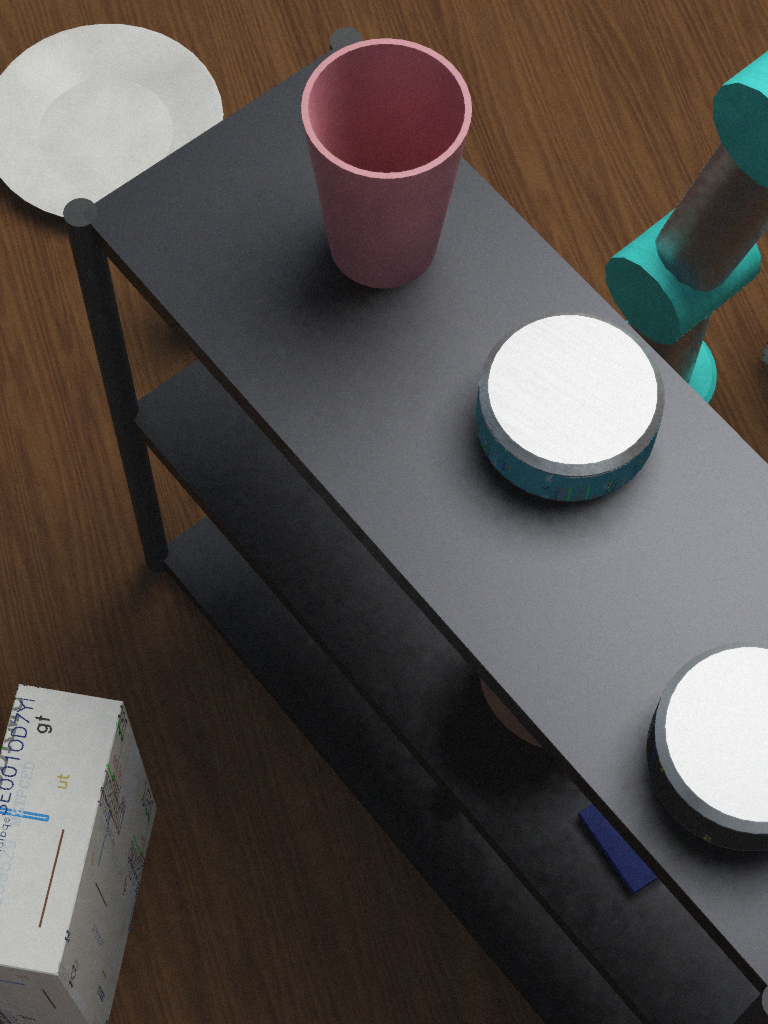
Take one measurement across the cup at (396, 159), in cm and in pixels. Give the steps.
Physical span ≈ 7.0 cm
Edge pixels: (315, 177), (463, 146)
Span in pixels = sqrt((463 - 315)^2 + (177 - 146)^2) = 151 px
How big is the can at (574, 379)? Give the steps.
Physical span ≈ 8.7 cm
Edge pixels: (554, 499), (585, 314)
Span in pixels = sqrt((585 - 554)^2 + (499 - 314)^2) = 188 px
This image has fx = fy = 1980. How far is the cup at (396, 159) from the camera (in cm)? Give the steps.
Depth = focal length * physical span / span in pixels = 1980 * 7.0 / 151 = 91.8 cm
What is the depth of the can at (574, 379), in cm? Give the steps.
Depth = focal length * physical span / span in pixels = 1980 * 8.7 / 188 = 91.6 cm
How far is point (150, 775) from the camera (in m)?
1.309
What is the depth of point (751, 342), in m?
1.453
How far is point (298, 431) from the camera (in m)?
0.931
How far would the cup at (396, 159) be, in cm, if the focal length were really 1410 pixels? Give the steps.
Depth = focal length * physical span / span in pixels = 1410 * 7.0 / 151 = 65.4 cm
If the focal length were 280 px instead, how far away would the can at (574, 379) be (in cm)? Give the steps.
Depth = focal length * physical span / span in pixels = 280 * 8.7 / 188 = 13.0 cm
